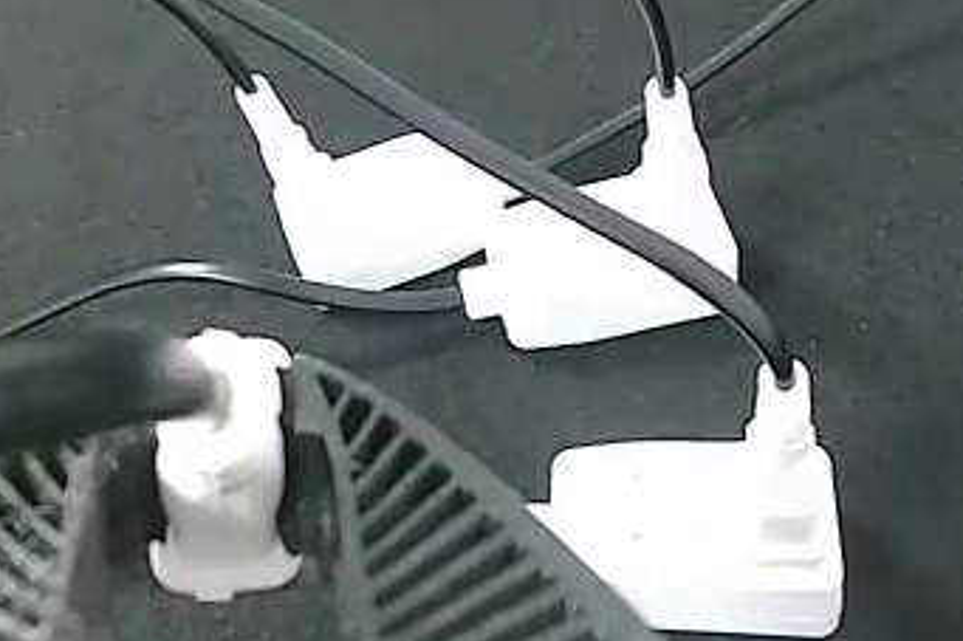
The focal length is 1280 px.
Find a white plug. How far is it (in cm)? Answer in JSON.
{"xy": [216, 470], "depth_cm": 11.7}
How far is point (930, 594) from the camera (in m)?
0.222
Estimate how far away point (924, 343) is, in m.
0.252
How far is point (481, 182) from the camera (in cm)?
28.5
